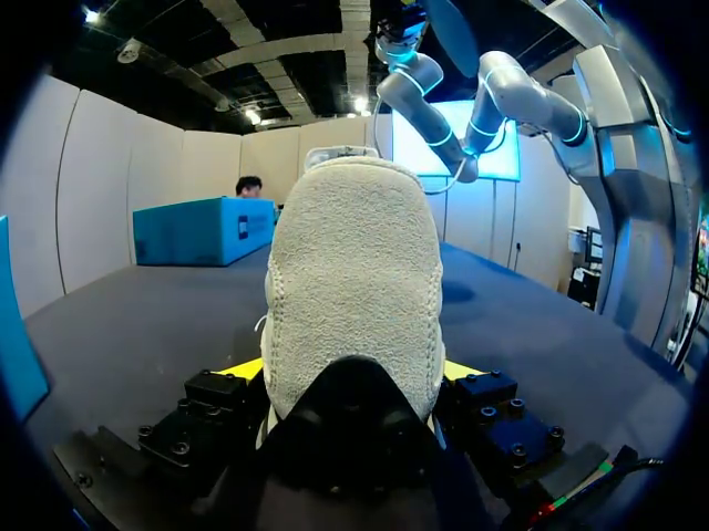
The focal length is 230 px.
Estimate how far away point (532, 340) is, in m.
0.180
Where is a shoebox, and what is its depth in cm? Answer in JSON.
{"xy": [215, 231], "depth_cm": 40.6}
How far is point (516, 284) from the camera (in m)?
0.362
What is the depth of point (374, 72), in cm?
346.7
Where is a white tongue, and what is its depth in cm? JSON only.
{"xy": [352, 279], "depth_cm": 8.2}
